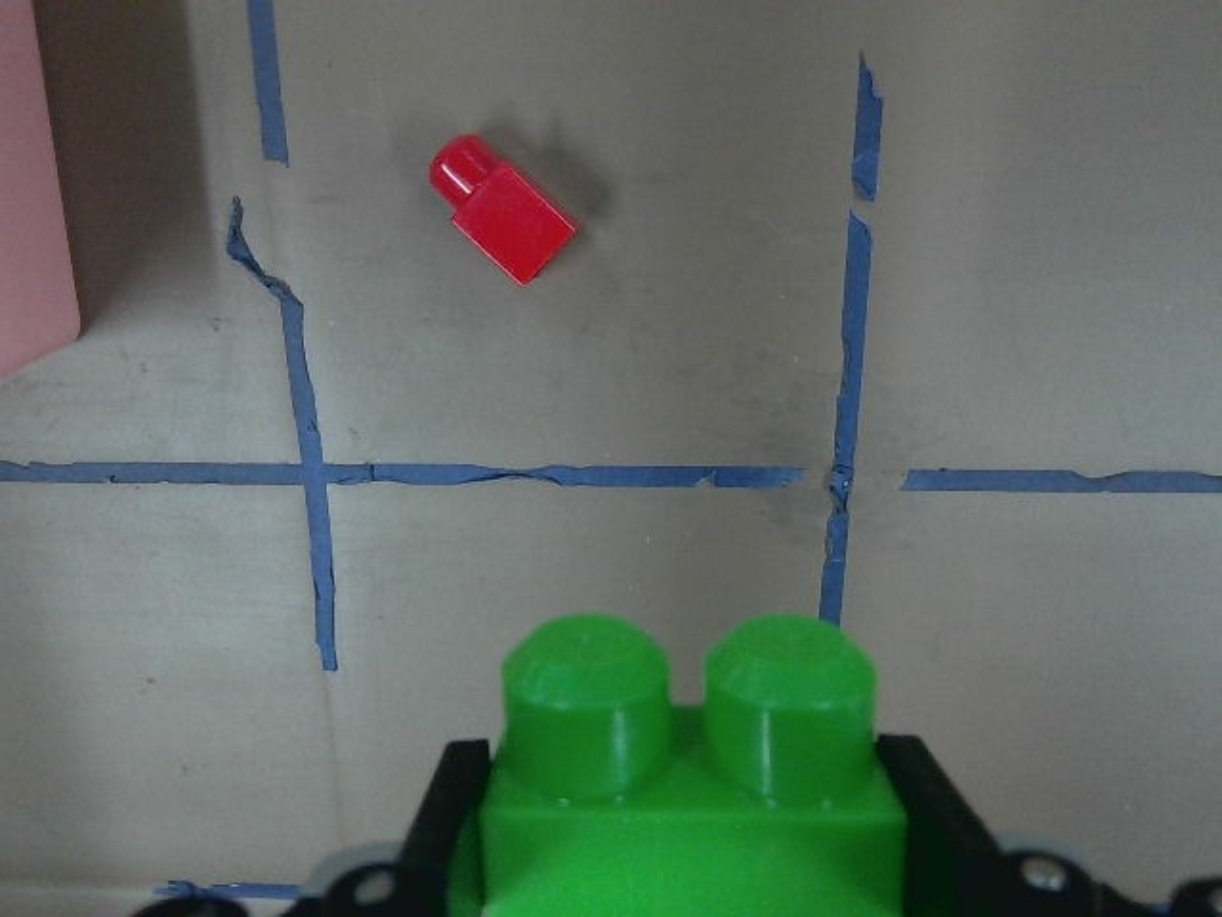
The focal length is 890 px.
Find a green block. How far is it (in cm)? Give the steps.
Position in the image: (749, 803)
Endpoints: (495, 766), (879, 766)
Span in the image = 879 - 495 = 384 px
Physical span ~ 5.9 cm
Distance = focal length * physical span / span in the image = 890 * 5.9 / 384 = 13.7 cm
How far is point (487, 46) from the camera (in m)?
0.341
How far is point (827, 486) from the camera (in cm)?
39.3
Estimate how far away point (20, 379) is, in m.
0.388
